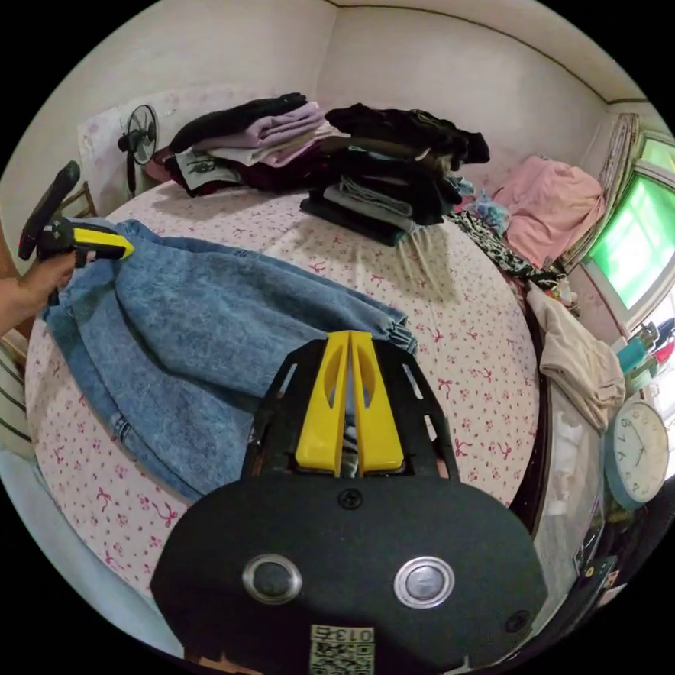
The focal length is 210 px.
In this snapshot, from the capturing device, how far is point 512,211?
1310mm

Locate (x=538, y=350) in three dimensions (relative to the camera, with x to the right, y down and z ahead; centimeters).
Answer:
(55.5, 3.8, 43.0)

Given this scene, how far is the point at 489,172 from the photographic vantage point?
1.68m

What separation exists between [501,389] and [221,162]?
1.02 m

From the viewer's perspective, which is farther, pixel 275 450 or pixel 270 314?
pixel 270 314

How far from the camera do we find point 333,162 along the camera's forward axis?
41.9 cm

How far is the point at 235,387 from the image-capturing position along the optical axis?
0.22 m

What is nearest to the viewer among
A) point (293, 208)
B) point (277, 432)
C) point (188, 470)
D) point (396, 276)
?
point (277, 432)

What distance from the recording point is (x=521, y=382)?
365mm

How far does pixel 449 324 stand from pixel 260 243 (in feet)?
1.49

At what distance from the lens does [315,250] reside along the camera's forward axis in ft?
1.52

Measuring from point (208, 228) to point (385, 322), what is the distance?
502 millimetres

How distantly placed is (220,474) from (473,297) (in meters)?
0.63

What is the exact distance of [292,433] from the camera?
2.69 inches

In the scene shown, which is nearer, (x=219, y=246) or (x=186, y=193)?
(x=219, y=246)

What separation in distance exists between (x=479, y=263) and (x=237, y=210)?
2.645 ft

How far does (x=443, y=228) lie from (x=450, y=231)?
0.101 ft

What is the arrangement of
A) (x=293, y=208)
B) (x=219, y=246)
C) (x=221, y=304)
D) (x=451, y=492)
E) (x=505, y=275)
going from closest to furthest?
(x=451, y=492) → (x=221, y=304) → (x=219, y=246) → (x=293, y=208) → (x=505, y=275)

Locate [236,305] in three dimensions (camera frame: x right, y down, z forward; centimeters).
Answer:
(-14.3, -4.5, 28.2)

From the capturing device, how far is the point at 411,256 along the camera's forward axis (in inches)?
20.90

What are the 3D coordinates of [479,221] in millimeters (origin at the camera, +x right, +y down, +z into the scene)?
(921, -758, 1087)

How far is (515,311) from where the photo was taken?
0.52m

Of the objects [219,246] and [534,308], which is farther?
[534,308]
